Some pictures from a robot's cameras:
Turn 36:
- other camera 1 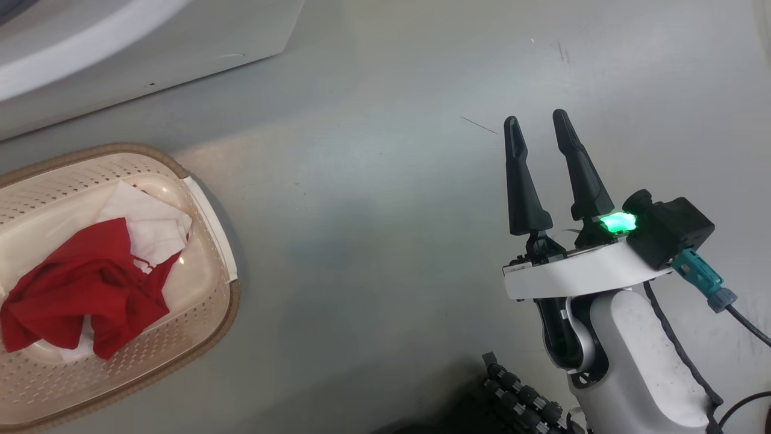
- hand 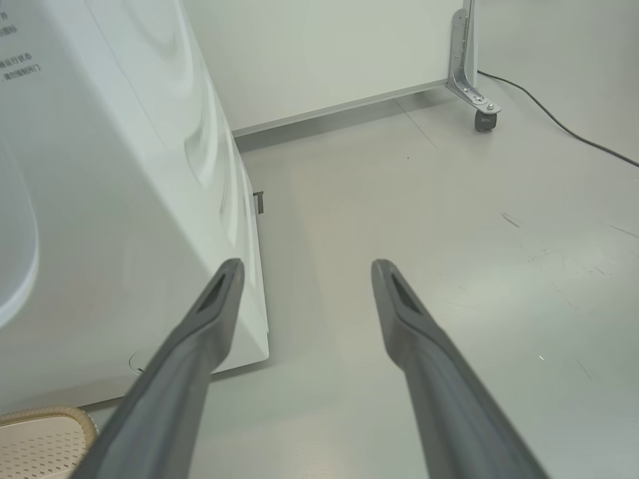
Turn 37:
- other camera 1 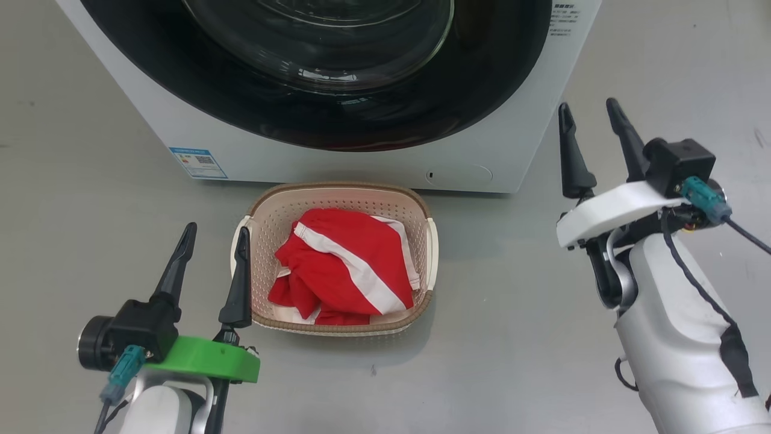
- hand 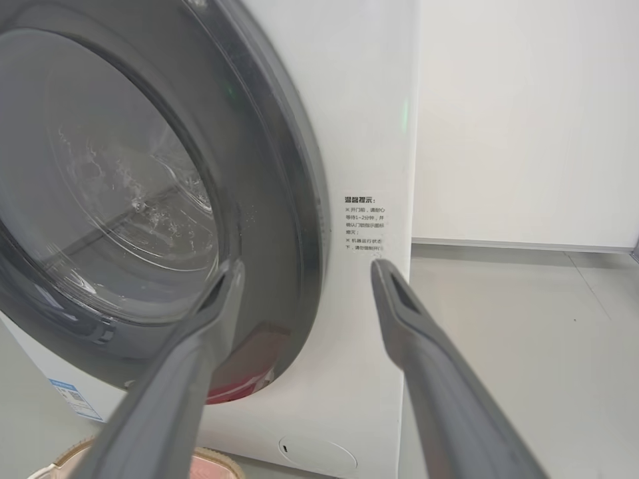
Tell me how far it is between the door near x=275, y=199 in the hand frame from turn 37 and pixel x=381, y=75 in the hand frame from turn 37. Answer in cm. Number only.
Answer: 8.9
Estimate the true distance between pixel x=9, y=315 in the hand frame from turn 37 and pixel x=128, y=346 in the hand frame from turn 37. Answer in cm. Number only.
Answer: 15.8
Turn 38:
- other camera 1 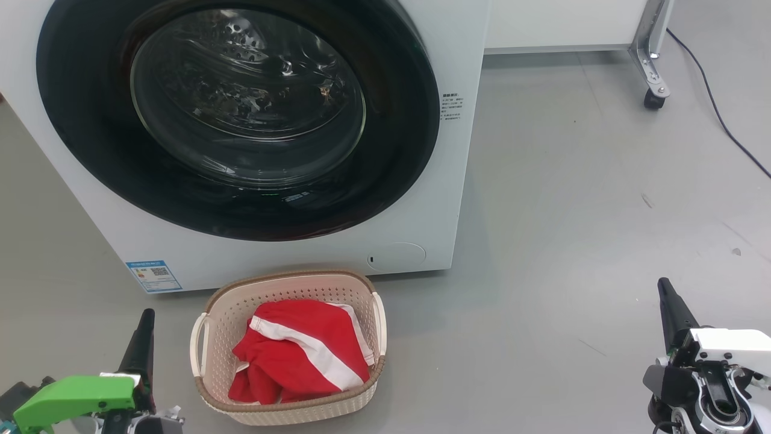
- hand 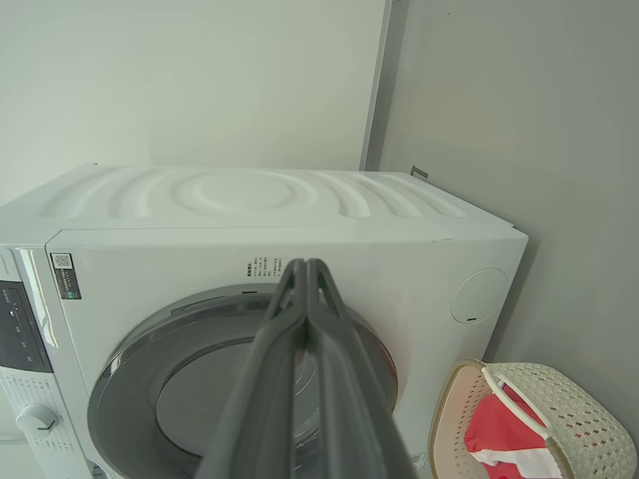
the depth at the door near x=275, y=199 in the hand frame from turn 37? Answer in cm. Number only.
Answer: 19.2
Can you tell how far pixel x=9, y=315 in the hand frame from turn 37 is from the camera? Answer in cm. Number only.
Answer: 34.1
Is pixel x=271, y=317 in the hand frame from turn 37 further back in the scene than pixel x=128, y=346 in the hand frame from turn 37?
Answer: No
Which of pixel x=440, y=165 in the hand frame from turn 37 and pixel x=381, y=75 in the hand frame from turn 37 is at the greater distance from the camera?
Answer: pixel x=440, y=165 in the hand frame from turn 37
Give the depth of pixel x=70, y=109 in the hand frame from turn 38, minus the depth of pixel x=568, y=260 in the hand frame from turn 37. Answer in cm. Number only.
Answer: -16.1
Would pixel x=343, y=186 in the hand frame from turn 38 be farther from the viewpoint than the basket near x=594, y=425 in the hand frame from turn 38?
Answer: Yes
